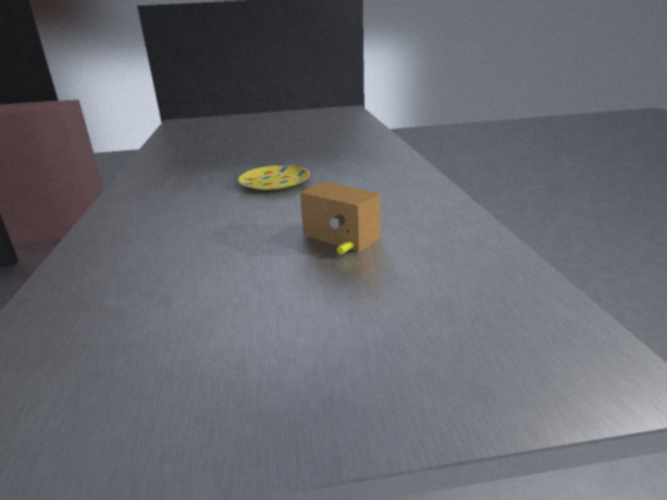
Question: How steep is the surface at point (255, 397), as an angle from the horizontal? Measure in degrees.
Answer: 0

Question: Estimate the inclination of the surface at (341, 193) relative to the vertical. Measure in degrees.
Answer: 90

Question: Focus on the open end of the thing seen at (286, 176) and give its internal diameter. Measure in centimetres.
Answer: 14.9

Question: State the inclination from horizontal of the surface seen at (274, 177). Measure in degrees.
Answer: 1

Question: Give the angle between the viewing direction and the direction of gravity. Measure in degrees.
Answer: 63

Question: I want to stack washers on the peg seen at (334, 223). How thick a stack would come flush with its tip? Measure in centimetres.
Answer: 1.6

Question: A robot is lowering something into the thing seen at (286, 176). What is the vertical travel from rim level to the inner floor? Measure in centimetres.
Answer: 1.0

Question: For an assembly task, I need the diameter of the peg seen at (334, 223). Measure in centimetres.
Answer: 1.7

